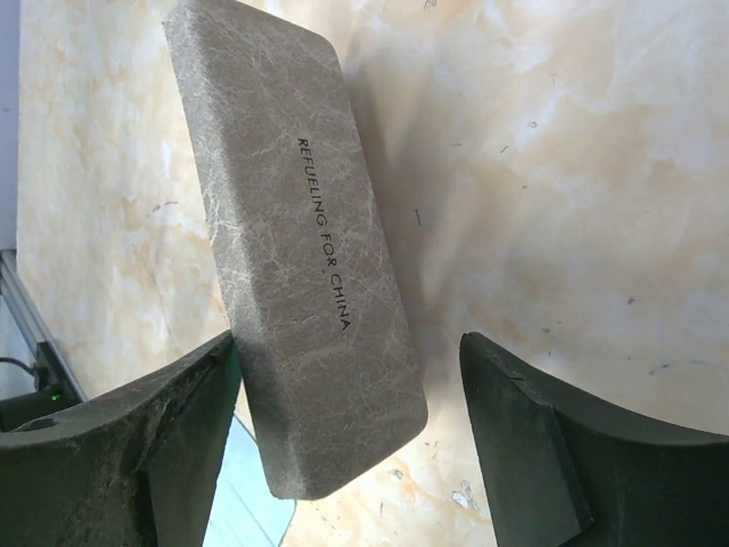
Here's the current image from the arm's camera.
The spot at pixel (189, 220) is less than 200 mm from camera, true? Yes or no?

No.

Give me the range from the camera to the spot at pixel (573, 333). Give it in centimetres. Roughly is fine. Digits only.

15

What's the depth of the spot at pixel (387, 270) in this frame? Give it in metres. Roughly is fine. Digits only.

0.17

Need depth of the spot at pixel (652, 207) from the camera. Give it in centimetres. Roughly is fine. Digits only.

13

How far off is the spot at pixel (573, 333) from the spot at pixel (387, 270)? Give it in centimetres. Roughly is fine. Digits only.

7

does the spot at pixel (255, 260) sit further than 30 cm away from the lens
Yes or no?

No.

